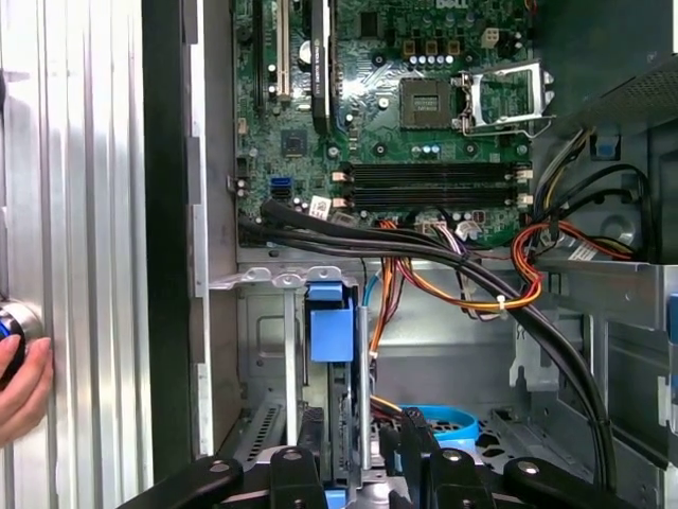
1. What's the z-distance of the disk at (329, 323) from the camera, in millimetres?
It's 210 mm away.
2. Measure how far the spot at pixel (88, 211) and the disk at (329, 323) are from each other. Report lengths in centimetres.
Roughly 27.8 cm.
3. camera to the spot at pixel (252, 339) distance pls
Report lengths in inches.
Somewhere near 14.4 in.
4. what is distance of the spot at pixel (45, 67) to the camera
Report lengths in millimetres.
Around 363 mm.
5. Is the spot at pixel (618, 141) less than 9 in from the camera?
Nope.
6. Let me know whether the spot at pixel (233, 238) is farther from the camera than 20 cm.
Yep.
